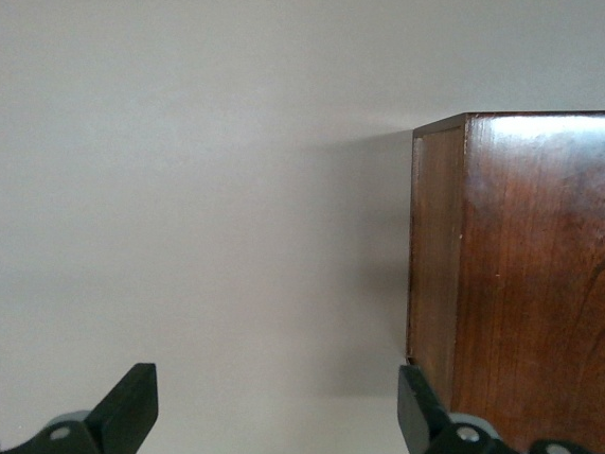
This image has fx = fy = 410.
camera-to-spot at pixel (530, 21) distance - 54.8 cm
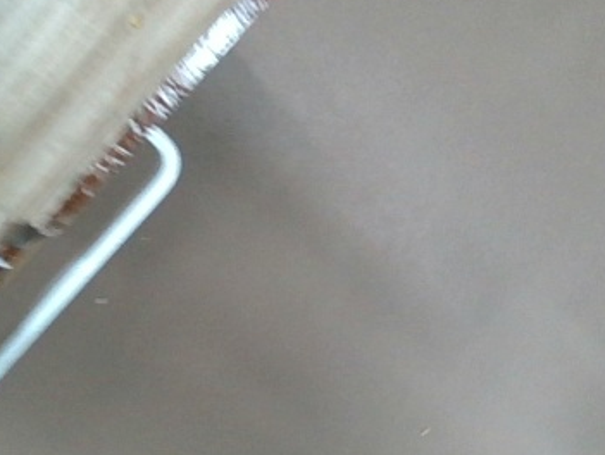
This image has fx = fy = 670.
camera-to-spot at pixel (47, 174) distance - 27.2 cm
